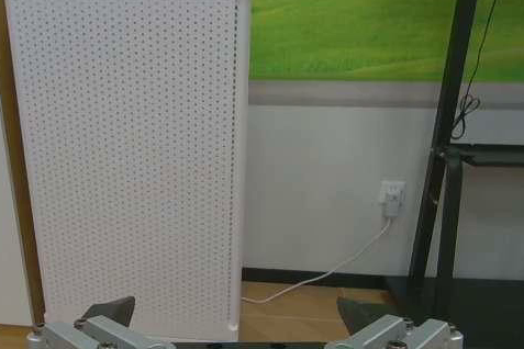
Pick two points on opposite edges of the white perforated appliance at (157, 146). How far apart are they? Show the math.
True span ~ 54.9 cm
Edge pixels: (24, 146), (244, 146)
Span in pixels = 244 - 24 = 220 px
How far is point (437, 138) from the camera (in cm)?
133.1
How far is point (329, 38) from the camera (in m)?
1.400
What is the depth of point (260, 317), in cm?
148.6
